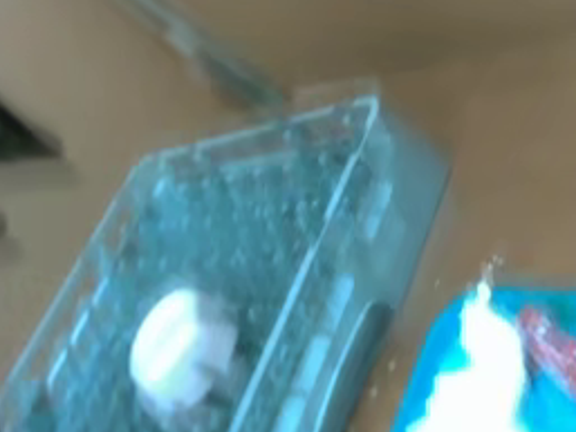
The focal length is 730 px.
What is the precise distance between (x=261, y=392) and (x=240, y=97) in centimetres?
60.2

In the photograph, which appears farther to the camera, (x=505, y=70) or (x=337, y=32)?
(x=337, y=32)

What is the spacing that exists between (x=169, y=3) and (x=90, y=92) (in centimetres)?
20.3

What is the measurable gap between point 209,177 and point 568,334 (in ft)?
1.914

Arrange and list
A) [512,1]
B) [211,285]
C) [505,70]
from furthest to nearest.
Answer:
[211,285] > [505,70] > [512,1]

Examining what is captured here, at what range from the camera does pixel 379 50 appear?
0.813 m

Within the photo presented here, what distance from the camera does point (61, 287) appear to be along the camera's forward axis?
3.353ft

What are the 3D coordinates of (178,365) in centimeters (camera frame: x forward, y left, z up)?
(70.6, 10.1, -14.0)

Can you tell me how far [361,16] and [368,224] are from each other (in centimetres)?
26.0

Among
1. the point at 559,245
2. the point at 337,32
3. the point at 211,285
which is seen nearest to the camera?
the point at 559,245

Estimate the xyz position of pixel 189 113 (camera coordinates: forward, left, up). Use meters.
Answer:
(1.137, 0.150, 0.161)

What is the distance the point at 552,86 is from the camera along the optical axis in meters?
0.713

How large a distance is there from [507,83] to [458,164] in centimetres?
10.5

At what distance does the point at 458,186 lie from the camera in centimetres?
73.1

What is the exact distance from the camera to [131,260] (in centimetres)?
101.6

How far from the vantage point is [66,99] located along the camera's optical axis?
1.031 m

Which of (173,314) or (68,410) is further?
(68,410)

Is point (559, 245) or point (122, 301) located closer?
point (559, 245)

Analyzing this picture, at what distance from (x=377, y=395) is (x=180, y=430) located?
0.240 meters

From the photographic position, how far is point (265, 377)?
57.3 centimetres

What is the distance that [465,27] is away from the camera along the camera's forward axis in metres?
0.714

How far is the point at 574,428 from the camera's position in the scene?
477 mm

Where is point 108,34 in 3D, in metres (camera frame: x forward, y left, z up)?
(1.065, 0.258, 0.264)
